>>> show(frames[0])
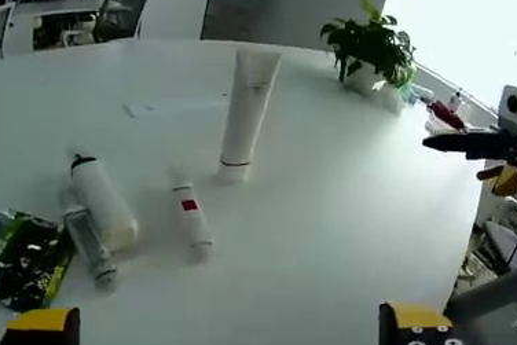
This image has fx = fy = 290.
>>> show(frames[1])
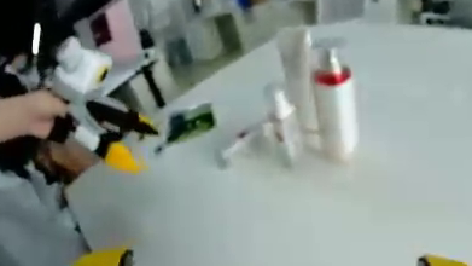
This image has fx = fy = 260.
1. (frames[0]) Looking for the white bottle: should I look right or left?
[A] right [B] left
[B] left
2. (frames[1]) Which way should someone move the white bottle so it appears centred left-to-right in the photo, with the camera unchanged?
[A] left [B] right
[A] left
